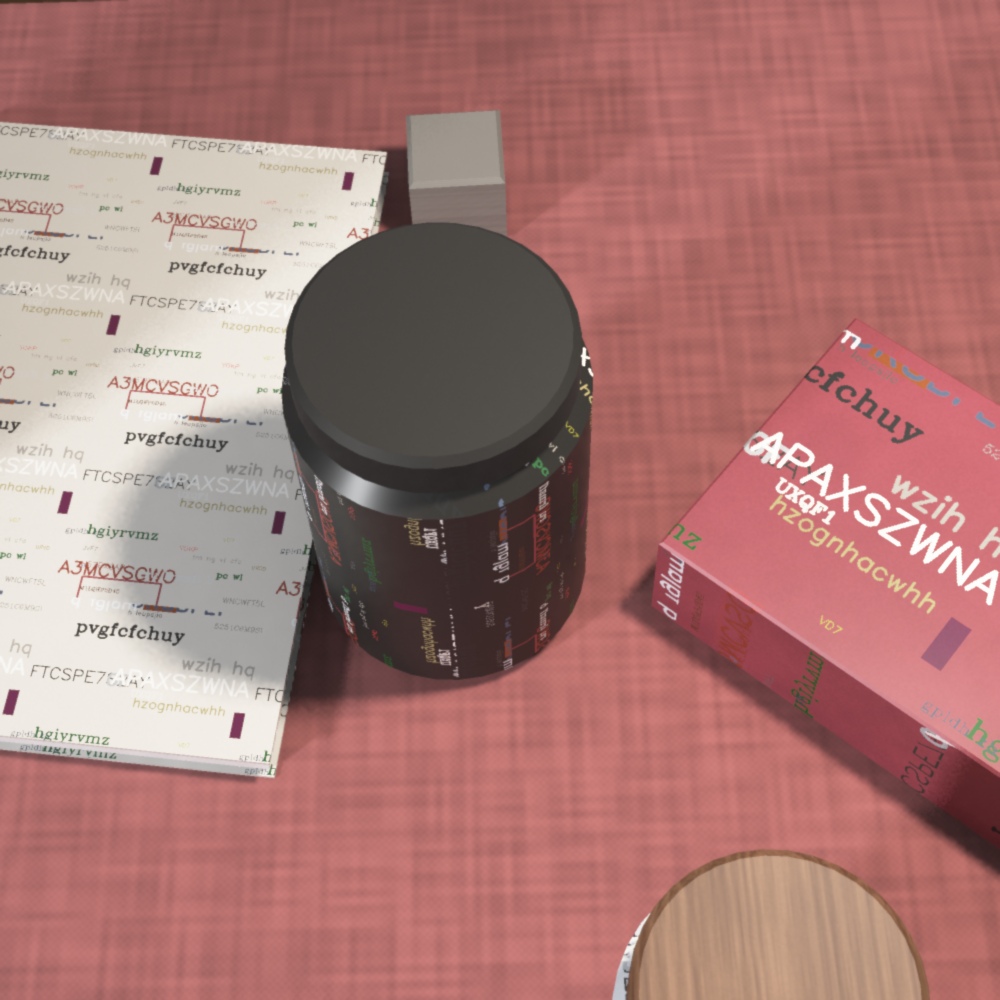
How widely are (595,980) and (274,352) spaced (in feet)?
0.681

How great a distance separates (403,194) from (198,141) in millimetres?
68

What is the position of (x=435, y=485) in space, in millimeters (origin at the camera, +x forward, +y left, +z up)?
(407, 15, 3)

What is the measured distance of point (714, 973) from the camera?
348 millimetres

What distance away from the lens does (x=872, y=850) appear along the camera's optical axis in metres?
0.473

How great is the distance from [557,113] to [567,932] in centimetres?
27.5

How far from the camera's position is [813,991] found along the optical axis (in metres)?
0.346

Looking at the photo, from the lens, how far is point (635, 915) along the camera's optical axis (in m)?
0.466

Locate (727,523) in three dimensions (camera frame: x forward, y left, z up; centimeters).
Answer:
(47.9, -6.0, -0.6)

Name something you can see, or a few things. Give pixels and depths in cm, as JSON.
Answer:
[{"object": "jar", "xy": [442, 445], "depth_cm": 40.1}]

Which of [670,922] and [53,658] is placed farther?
[53,658]

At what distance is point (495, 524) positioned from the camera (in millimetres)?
422

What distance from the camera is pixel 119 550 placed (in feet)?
1.673

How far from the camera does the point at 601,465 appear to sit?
53.3 centimetres

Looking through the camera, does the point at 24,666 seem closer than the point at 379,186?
Yes

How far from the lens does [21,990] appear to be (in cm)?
46.0

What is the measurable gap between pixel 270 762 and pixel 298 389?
0.124 meters
